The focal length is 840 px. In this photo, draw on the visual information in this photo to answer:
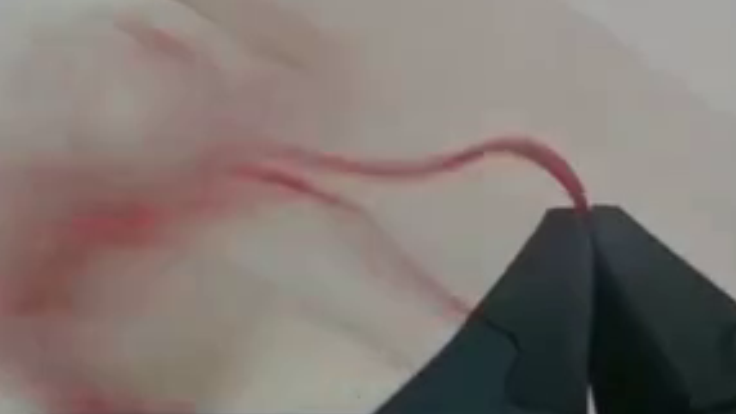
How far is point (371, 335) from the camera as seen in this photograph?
20.9 centimetres

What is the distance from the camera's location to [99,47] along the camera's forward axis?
0.631 feet

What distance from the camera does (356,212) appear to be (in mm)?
202

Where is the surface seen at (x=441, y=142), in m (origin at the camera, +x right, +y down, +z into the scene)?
(0.018, -0.016, 0.200)

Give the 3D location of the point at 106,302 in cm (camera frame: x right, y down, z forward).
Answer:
(-5.9, 2.1, 20.4)

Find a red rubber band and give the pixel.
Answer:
[217, 183]

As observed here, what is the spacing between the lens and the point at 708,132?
20.2 cm

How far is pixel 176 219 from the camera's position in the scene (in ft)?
0.659

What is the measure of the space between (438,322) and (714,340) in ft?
0.470

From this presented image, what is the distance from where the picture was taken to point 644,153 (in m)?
0.202

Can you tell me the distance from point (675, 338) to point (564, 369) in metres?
0.011

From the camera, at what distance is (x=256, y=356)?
20.9 centimetres

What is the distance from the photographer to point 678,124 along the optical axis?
0.201 metres

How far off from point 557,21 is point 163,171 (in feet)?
0.322

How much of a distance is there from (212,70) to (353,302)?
2.52 inches
